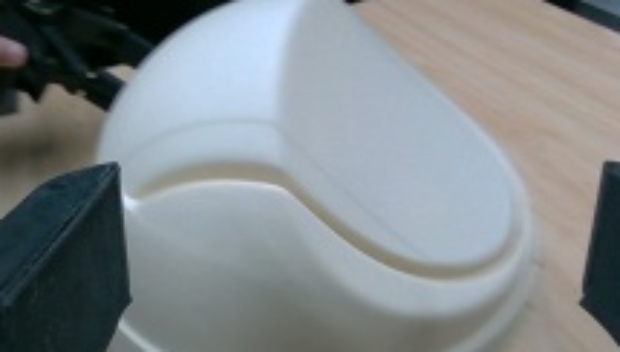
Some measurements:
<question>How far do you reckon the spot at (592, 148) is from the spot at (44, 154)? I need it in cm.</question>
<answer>41.2 centimeters</answer>
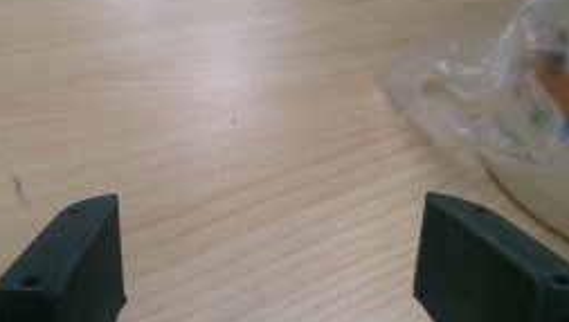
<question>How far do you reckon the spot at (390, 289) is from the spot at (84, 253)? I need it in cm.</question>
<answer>15.2 centimeters</answer>
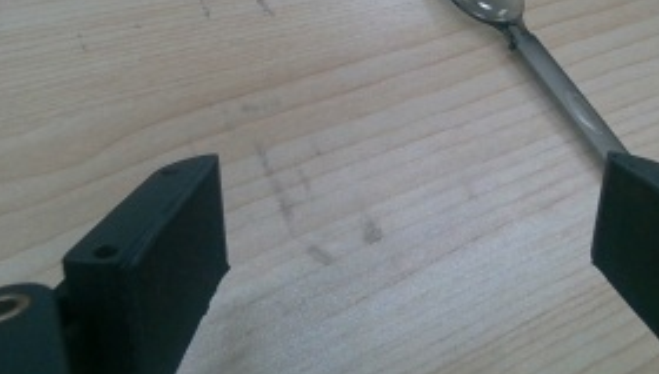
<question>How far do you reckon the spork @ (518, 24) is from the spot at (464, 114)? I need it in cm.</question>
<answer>4.8 centimeters</answer>
